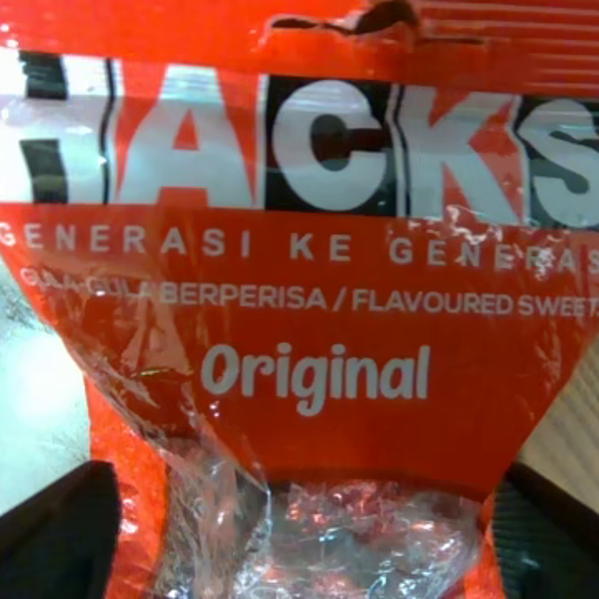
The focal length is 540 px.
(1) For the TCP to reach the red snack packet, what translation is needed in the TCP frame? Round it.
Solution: Right: 0.00 m, up: 0.05 m, back: 0.01 m
